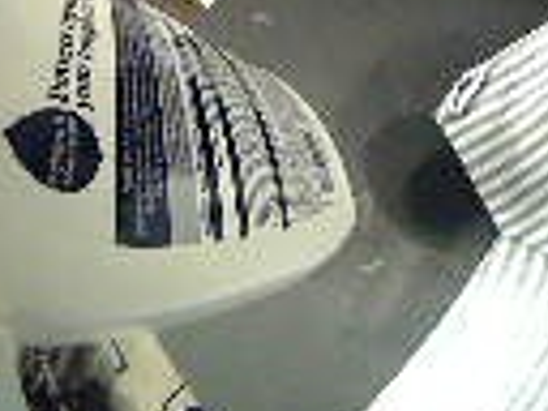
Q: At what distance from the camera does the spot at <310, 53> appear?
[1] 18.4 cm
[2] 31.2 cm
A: 2
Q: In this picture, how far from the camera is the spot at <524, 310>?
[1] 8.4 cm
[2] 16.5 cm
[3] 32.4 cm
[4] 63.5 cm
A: 2
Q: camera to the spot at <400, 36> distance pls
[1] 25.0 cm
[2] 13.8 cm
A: 1
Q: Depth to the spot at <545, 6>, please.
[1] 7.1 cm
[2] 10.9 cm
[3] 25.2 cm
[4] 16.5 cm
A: 4
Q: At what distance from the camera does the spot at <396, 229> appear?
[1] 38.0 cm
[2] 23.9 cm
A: 2
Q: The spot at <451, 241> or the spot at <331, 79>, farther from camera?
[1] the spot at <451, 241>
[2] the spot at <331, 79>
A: 2
